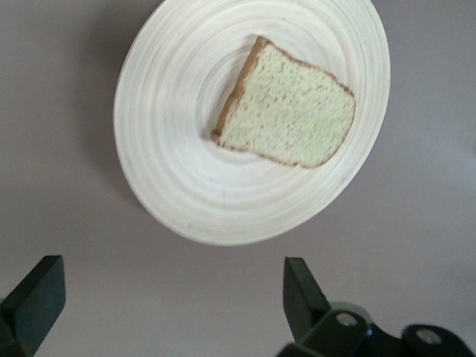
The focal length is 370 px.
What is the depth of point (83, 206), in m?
0.398
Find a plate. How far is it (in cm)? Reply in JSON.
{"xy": [216, 195], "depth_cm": 42.5}
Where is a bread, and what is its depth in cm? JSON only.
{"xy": [287, 114], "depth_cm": 40.4}
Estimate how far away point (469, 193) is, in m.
0.617
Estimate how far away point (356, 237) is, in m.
0.563
